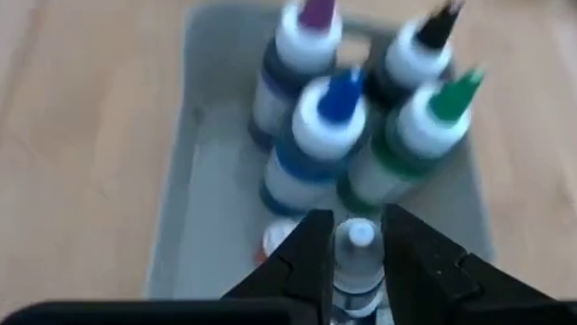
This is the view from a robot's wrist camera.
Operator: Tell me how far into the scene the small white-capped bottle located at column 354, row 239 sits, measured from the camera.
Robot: Approx. 0.095 m.
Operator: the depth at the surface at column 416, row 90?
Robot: Approx. 0.180 m.
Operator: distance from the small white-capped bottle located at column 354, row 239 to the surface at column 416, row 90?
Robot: Approx. 0.109 m.
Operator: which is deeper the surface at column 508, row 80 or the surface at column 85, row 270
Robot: The surface at column 508, row 80.
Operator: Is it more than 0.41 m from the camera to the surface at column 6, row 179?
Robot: No.
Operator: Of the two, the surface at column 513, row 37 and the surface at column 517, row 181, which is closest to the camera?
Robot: The surface at column 517, row 181.
